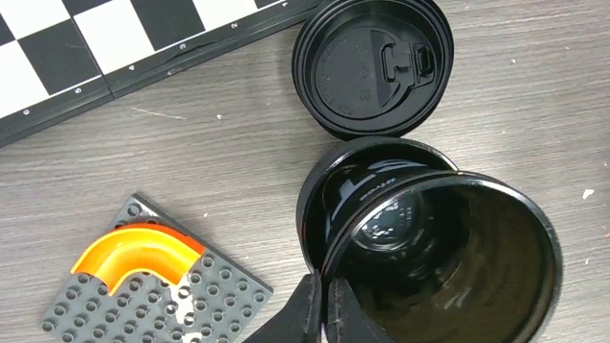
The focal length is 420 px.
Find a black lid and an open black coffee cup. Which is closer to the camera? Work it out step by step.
Black lid: at (372, 65), depth ≈ 24.5 cm
Open black coffee cup: at (461, 279), depth ≈ 17.5 cm
Depths: 17.5 < 24.5
Answer: open black coffee cup
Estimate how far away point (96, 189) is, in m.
0.299
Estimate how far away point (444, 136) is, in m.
0.323
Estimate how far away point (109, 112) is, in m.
0.287
